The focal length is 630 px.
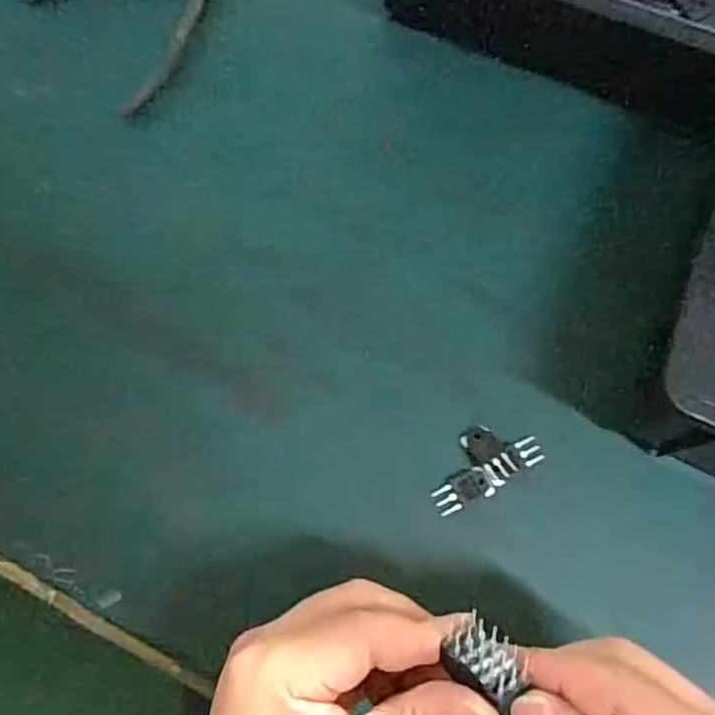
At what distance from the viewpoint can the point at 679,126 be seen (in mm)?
360

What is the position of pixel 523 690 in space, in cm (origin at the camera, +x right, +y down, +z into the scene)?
(5.7, 11.5, 22.1)

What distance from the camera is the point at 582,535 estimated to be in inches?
13.43

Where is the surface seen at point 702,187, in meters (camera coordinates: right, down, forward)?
(0.200, -0.098, 0.363)

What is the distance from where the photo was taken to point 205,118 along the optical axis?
42.0 cm

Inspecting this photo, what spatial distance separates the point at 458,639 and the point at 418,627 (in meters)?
0.015

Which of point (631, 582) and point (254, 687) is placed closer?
point (254, 687)

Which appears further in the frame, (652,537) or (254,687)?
(652,537)

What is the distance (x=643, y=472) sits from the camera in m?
0.337

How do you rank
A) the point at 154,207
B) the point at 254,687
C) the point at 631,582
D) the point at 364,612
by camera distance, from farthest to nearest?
1. the point at 154,207
2. the point at 631,582
3. the point at 364,612
4. the point at 254,687

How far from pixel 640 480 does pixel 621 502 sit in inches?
0.61

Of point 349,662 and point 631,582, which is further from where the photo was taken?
point 631,582

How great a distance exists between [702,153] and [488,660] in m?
0.300

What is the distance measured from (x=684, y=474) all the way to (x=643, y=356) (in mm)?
70

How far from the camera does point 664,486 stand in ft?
1.092

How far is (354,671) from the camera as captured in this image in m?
0.225

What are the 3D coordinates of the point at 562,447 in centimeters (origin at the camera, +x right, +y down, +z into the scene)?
(11.4, 5.0, 35.4)

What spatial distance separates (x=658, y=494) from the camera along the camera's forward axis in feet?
1.094

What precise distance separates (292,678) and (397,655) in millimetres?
39

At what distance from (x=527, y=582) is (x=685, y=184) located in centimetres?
24.3

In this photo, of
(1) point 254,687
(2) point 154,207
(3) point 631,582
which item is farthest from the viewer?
(2) point 154,207

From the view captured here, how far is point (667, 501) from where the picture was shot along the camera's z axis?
33.2cm

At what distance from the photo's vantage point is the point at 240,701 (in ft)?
0.717
